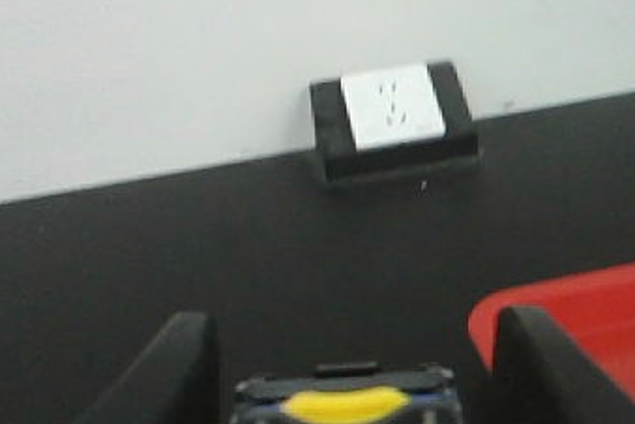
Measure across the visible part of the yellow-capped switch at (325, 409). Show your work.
Actual size ≈ 1.4 cm
Edge pixels: (284, 412), (403, 405)
Apparent size = √((403 − 284)² + (412 − 405)²) = 119 px
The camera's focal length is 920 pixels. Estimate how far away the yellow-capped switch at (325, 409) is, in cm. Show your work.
Distance = focal length × actual size / apparent size = 920 × 1.4 / 119 = 10.8 cm
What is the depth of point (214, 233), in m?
0.797
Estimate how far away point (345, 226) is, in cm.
78.4
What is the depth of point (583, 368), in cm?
10.0
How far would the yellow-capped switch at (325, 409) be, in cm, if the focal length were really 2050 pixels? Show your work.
Distance = focal length × actual size / apparent size = 2050 × 1.4 / 119 = 24.1 cm
